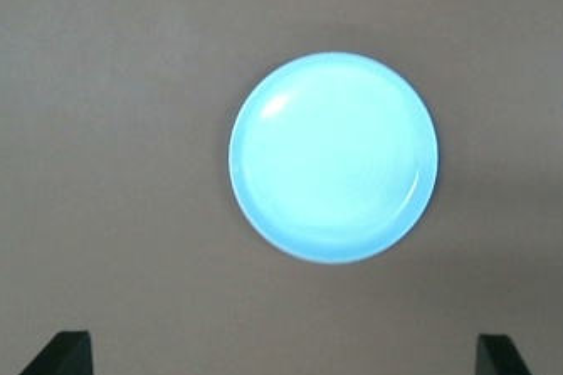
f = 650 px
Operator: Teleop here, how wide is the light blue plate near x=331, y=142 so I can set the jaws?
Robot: about 0.186 m
